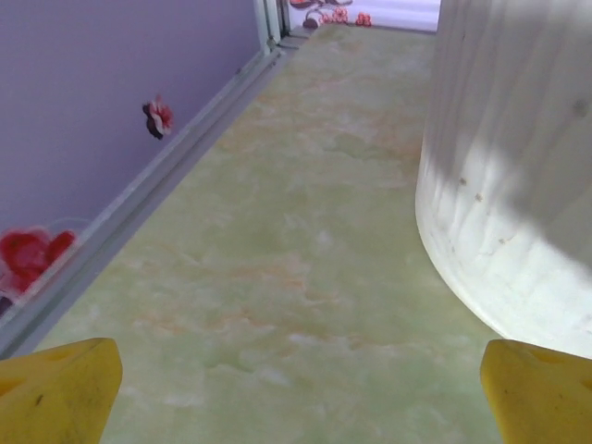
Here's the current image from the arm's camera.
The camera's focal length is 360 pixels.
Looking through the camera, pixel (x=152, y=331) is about 8.5 inches away.
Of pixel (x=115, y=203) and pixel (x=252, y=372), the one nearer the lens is pixel (x=252, y=372).
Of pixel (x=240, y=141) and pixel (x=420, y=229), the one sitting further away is pixel (x=240, y=141).
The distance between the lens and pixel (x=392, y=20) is 17.3 inches.
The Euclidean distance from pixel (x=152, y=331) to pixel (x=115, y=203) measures 6.6 inches.
